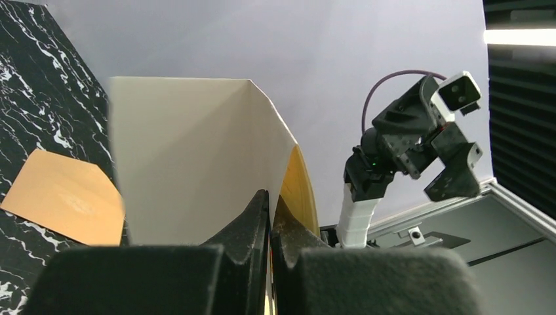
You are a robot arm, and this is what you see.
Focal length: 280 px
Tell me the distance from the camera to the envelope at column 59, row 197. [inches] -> 19.9 in.
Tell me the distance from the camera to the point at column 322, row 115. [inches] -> 31.9 in.
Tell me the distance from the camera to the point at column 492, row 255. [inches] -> 96.7 in.
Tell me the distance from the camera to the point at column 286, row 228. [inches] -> 3.6 in.
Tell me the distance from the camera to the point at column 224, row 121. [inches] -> 7.2 in.
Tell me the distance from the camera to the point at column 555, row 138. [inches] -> 92.8 in.
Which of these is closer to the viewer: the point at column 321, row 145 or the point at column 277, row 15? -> The point at column 277, row 15.
